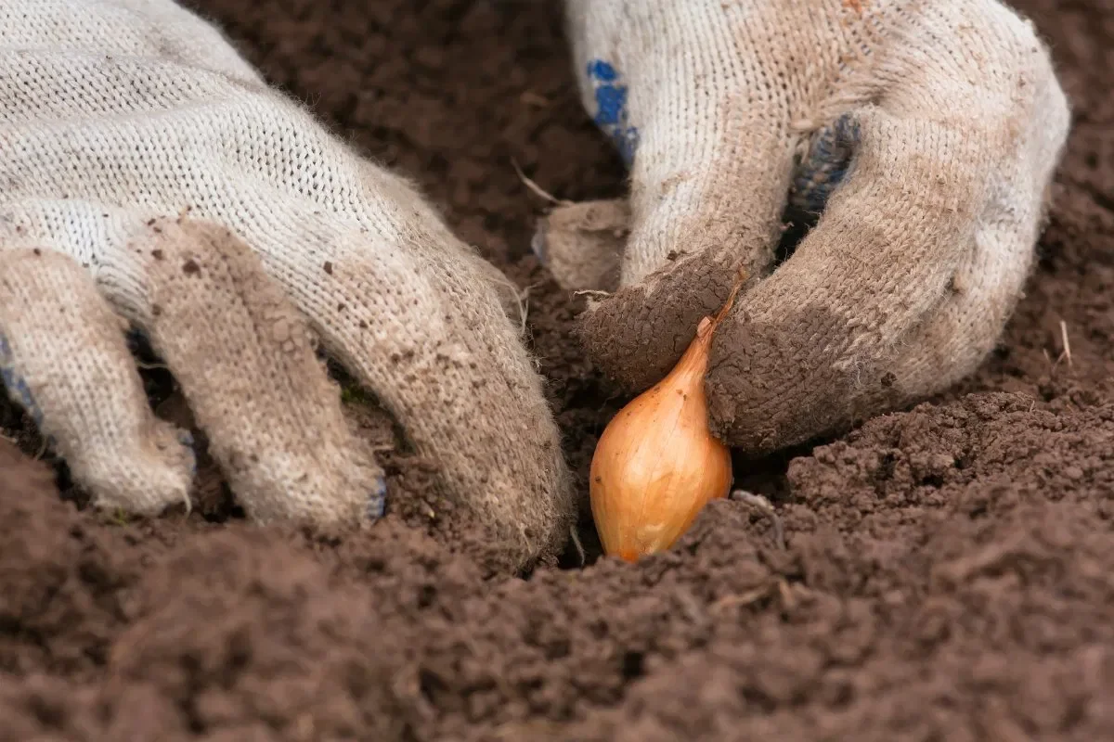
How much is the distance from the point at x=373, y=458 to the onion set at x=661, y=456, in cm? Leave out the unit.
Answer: 4.3
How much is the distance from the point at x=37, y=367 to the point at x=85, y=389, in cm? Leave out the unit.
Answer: 0.7
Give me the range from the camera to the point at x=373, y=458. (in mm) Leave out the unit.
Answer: 233
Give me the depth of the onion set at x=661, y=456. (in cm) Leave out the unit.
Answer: 24.3
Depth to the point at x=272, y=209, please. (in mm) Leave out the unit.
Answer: 245
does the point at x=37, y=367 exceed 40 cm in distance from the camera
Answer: No
